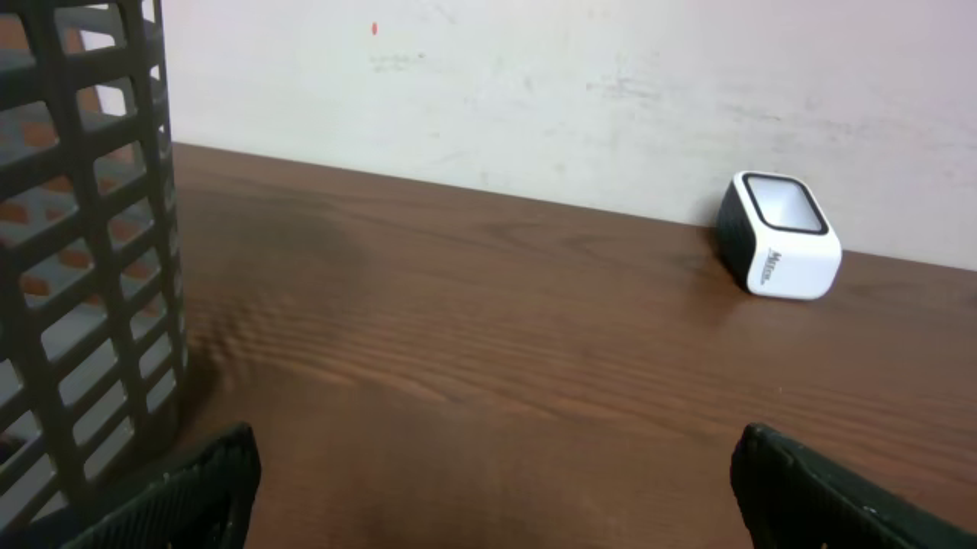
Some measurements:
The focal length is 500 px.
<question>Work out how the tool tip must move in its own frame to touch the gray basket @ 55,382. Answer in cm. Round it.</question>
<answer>14 centimeters to the left / 3 centimeters down / 6 centimeters forward.</answer>
